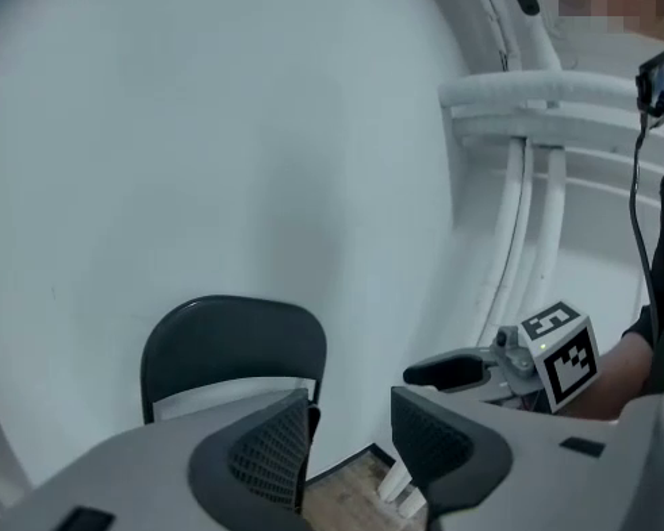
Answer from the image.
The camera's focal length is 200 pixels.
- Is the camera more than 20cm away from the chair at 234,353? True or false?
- true
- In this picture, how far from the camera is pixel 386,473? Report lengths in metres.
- about 0.85m
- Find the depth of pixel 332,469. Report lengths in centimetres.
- about 79cm
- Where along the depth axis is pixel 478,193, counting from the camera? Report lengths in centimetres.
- about 105cm
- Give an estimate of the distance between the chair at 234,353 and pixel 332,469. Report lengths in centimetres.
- about 100cm
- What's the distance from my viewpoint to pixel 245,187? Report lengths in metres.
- about 0.39m
